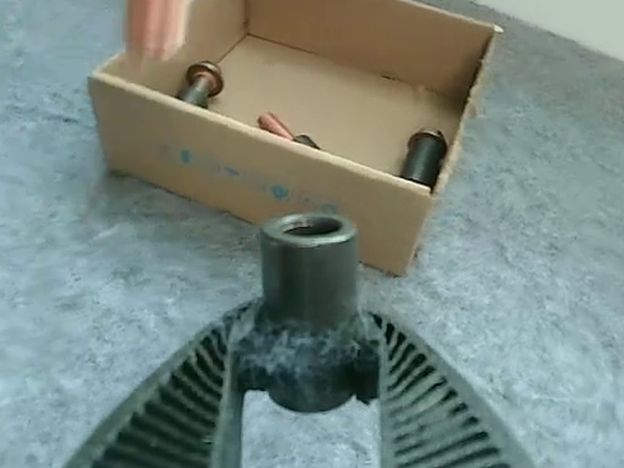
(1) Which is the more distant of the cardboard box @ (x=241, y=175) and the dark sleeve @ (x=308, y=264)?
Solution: The cardboard box.
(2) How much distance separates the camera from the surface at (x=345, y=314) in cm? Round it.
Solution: 11 cm.
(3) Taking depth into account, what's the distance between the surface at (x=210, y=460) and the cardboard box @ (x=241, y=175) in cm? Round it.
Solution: 17 cm.
